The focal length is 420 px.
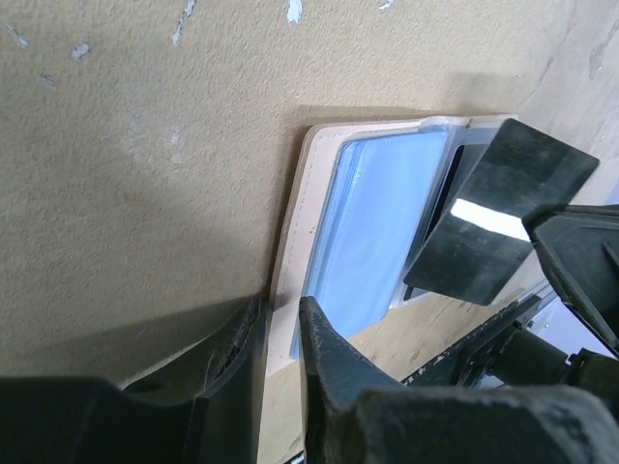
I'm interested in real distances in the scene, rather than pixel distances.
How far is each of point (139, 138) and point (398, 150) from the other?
0.094 metres

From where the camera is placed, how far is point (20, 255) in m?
0.088

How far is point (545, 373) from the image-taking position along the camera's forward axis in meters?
0.415

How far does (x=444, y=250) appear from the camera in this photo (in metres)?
0.188

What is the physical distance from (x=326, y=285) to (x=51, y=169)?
0.348 feet

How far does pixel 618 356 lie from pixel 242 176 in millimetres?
210

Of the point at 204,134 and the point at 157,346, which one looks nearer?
the point at 204,134

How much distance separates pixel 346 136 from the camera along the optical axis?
134mm

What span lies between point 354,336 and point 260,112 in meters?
0.146

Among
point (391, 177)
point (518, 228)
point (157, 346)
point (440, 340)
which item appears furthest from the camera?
point (440, 340)

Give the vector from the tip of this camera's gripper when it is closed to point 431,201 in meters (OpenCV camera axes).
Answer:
(0.065, -0.040, 0.041)

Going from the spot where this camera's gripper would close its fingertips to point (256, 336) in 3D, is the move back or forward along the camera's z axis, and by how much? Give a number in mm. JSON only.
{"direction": "back", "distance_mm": 35}

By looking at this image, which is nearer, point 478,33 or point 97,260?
point 97,260

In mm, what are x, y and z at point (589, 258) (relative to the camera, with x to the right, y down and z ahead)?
(132, 13, 195)

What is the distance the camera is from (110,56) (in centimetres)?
8.2

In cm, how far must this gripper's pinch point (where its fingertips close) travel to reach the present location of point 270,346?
2.5

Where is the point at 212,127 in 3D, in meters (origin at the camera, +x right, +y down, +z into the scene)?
(-0.025, -0.027, 0.105)

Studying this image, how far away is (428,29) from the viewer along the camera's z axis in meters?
0.146

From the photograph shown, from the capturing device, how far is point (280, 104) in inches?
4.58

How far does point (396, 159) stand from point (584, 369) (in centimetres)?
36.7

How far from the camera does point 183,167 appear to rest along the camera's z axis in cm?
10.5

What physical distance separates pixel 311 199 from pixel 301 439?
0.168 metres

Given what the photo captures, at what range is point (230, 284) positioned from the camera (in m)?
0.137

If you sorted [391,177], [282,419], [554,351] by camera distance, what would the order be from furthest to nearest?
[554,351]
[282,419]
[391,177]

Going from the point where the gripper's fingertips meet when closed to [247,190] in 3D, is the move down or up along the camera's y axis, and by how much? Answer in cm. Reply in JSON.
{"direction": "up", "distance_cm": 3.8}

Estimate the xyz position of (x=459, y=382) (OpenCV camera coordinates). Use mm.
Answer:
(149, 149, 410)
